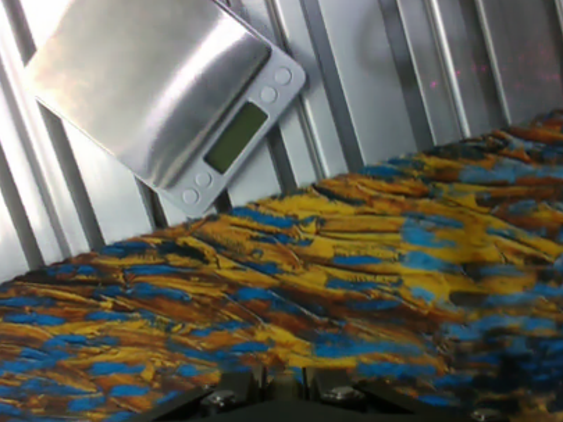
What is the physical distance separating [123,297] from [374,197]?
159 mm

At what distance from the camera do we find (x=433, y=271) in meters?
0.353

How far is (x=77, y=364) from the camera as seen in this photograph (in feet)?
1.265

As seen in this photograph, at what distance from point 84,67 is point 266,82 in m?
0.097

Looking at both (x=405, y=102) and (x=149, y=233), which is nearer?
(x=405, y=102)

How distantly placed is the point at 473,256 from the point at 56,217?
9.48 inches

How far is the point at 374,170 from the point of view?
1.132ft

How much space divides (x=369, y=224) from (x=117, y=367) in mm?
175

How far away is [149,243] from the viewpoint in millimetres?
365

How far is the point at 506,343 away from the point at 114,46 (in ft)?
0.889

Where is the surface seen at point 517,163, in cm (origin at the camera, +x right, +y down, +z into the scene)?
(12.7, -2.6, 33.7)

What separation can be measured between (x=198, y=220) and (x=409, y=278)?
12.5 cm

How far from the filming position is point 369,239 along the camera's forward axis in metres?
0.353

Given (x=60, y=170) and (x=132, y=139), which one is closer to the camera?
(x=132, y=139)

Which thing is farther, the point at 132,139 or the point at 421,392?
the point at 421,392

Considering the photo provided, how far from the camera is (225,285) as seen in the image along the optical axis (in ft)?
1.204

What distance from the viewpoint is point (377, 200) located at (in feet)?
1.144

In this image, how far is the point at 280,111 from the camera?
33.6cm

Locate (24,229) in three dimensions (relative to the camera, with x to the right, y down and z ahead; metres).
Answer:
(-0.151, 0.011, 0.375)

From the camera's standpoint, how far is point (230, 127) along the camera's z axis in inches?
13.34

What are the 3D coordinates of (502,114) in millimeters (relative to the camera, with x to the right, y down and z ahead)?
(118, -52, 334)
